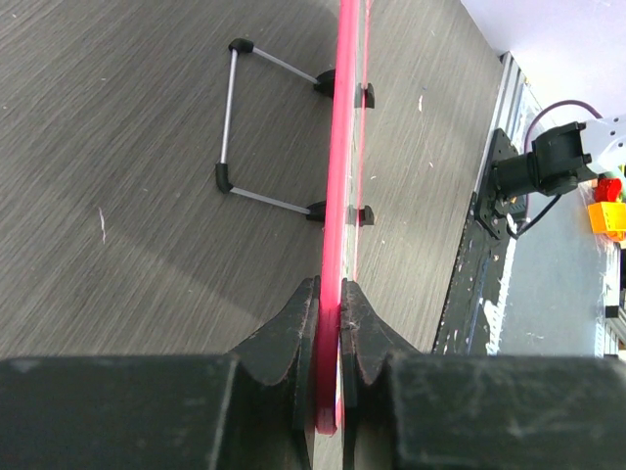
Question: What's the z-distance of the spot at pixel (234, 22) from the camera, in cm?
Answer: Somewhere near 41.4 cm.

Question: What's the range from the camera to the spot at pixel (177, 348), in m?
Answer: 0.324 m from the camera.

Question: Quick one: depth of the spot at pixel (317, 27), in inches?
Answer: I'd say 19.1 in.

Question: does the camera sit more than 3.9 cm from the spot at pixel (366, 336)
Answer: yep

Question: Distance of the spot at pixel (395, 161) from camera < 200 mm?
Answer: nope

